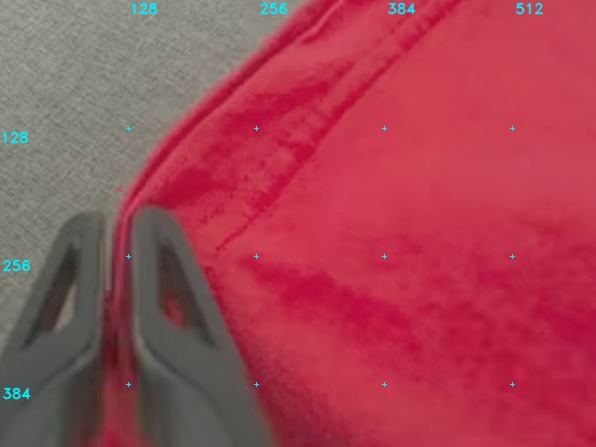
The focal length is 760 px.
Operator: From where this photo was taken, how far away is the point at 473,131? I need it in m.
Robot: Somewhere near 0.181 metres.
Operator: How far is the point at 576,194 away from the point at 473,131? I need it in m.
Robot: I'd say 0.026 metres.
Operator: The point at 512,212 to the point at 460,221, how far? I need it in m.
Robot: Looks like 0.011 metres.
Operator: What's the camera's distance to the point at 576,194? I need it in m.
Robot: 0.170 metres, roughly.
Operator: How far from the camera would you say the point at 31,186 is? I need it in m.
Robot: 0.205 metres, roughly.
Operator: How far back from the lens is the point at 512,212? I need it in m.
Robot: That's 0.167 metres.
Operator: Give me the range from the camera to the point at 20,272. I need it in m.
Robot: I'd estimate 0.190 metres.
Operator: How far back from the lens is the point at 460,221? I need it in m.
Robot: Estimated at 0.166 metres.
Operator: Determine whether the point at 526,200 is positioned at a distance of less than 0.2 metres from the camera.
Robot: Yes.
